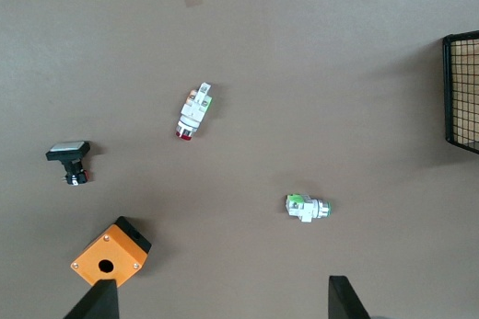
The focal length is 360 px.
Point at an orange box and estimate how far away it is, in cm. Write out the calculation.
Pixel: (110, 252)
Edges: (95, 240), (131, 276)
Size in pixels = √((131 - 95)² + (276 - 240)²) = 51 px
Actual size ≈ 7.4 cm
Distance from the camera = focal length × actual size / size in pixels = 360 × 7.4 / 51 = 52.2 cm
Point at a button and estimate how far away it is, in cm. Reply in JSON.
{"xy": [195, 110], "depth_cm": 48.5}
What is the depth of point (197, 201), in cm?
55.3
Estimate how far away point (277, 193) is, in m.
0.554
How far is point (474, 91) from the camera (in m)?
0.487
